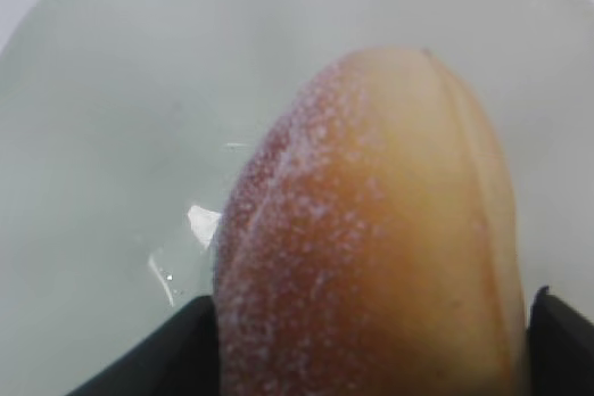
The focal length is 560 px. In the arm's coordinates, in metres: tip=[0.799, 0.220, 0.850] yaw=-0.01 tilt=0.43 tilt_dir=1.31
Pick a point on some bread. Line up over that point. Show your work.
Bread: at (368, 287)
Spot straight below the gripper: (375, 336)
Error right in the picture ≈ -0.005 m
Error up in the picture ≈ 0.013 m
Picture right, in the arm's axes = (cos(yaw), sin(yaw)) = (cos(-0.01), sin(-0.01)) = (1.000, -0.010)
Picture up, in the arm's axes = (-sin(yaw), cos(yaw)) = (0.010, 1.000)
Move = error right × picture right + error up × picture up = -0.005 × (1.000, -0.010) + 0.013 × (0.010, 1.000) = (-0.005, 0.013) m
Target = tip + move = (0.799, 0.220) + (-0.005, 0.013) = (0.794, 0.233) m
Distance to move = √((-0.005)² + 0.013²) = 0.014 m
Lined up to begin with (within 0.02 m)? 0.014 < 0.02, so yes
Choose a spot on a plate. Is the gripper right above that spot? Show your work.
Plate: at (148, 75)
Spot straight below the gripper: (375, 336)
Error right in the picture ≈ -0.062 m
Error up in the picture ≈ 0.066 m
Picture right, in the arm's axes = (cos(yaw), sin(yaw)) = (cos(-0.01), sin(-0.01)) = (1.000, -0.010)
Picture up, in the arm's axes = (-sin(yaw), cos(yaw)) = (0.010, 1.000)
Move = error right × picture right + error up × picture up = -0.062 × (1.000, -0.010) + 0.066 × (0.010, 1.000) = (-0.061, 0.067) m
Target = tip + move = (0.799, 0.220) + (-0.061, 0.067) = (0.738, 0.287) m
Distance to move = √((-0.061)² + 0.067²) = 0.091 m
Lined up (within 0.02 m)? 0.091 ≥ 0.02, so no
